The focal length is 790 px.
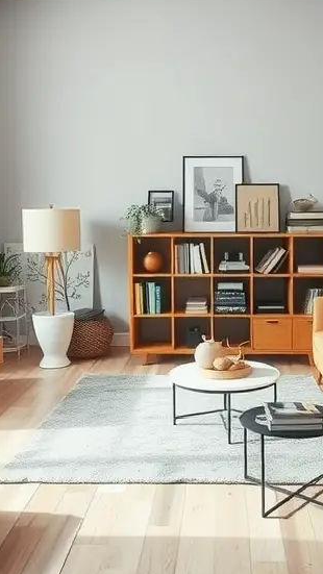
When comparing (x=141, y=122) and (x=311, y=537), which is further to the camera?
(x=141, y=122)

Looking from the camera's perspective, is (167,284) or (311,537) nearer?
(311,537)

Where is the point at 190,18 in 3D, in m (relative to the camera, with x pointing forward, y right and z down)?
(6.10, 0.22, -2.10)

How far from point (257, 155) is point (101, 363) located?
2022 millimetres

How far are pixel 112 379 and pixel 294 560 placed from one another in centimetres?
288

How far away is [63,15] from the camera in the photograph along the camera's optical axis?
621 cm

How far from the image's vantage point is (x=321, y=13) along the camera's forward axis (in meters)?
6.01

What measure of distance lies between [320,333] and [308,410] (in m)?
2.04

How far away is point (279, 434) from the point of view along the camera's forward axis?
299 centimetres

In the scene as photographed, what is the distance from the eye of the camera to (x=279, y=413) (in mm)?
3080

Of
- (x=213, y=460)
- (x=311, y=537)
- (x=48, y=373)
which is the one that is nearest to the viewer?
(x=311, y=537)

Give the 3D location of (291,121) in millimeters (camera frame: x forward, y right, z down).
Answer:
(6119, 1021, -1306)

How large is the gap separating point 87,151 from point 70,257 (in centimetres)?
86

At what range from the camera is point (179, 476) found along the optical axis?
137 inches

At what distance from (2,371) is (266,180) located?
8.13 ft

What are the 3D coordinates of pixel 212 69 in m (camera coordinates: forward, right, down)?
(6.13, 0.40, -1.71)

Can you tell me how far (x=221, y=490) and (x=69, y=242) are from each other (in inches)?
114

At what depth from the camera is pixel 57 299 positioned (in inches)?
252

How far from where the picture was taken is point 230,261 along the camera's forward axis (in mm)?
5928

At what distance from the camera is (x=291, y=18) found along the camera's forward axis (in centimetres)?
603

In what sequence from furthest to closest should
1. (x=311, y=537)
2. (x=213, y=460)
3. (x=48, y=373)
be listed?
(x=48, y=373) → (x=213, y=460) → (x=311, y=537)

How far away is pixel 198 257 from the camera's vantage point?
5.95m
